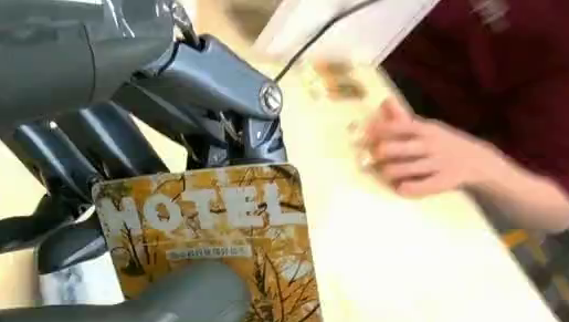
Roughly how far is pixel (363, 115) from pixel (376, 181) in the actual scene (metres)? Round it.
0.12
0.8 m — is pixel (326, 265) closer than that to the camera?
Yes
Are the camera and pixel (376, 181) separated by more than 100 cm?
No
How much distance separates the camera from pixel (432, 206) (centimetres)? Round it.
55
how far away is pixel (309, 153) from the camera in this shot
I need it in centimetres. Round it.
48
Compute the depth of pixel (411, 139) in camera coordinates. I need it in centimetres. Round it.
50
